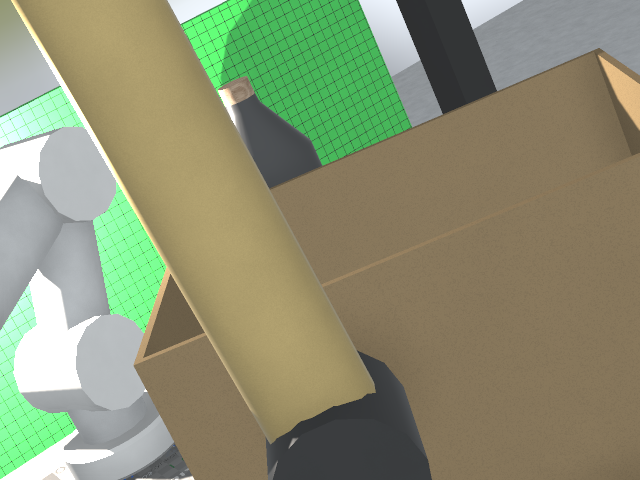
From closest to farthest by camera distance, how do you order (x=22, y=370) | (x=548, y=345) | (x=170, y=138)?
(x=170, y=138)
(x=548, y=345)
(x=22, y=370)

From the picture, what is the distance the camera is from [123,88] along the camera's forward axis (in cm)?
59.9

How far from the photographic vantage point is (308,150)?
1.07 metres

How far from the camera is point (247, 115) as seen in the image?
1.06 m

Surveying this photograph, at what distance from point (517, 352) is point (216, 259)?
243 millimetres

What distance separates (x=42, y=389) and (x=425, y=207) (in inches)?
16.71

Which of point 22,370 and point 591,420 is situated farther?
point 22,370

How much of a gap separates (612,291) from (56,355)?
1.941 ft

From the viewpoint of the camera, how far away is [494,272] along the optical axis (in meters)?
0.75

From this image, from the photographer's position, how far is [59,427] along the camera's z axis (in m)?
1.33

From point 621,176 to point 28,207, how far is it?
0.59m

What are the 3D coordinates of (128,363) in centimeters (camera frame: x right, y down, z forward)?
(-19.0, 12.3, 116.4)

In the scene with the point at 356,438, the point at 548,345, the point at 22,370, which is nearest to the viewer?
the point at 356,438

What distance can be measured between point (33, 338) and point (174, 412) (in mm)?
443

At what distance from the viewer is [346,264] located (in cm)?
106.3

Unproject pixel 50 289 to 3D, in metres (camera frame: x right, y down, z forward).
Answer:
(-0.264, 0.049, 1.149)

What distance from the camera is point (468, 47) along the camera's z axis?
3.23 meters

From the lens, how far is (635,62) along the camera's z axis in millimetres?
4430

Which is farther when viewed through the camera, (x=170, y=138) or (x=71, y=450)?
(x=71, y=450)

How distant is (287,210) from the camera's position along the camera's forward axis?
3.433ft

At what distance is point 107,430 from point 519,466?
51.0 cm

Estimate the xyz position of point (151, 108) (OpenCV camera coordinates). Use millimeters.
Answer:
(-87, -68, 604)
